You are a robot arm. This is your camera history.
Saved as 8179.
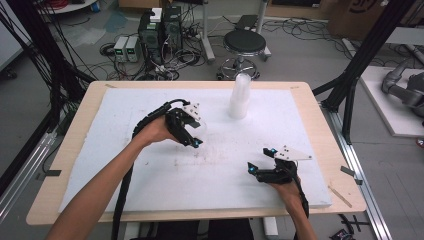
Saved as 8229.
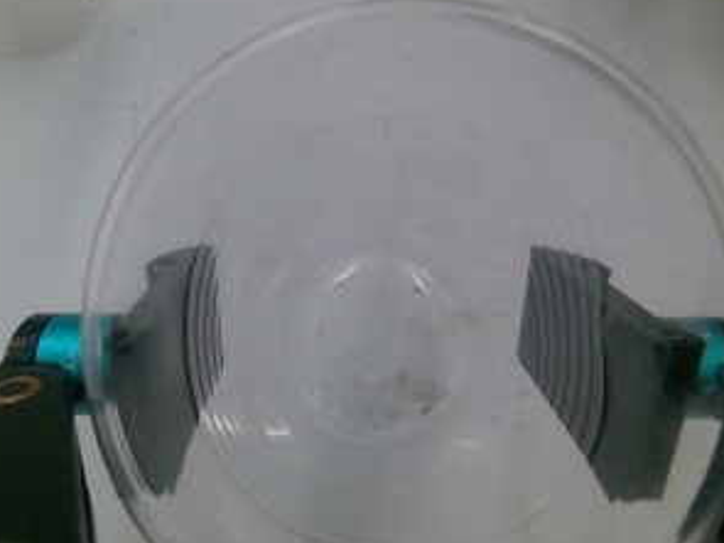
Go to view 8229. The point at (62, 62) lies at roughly 22.3 centimetres from the camera.
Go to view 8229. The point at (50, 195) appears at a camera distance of 20.4 centimetres.
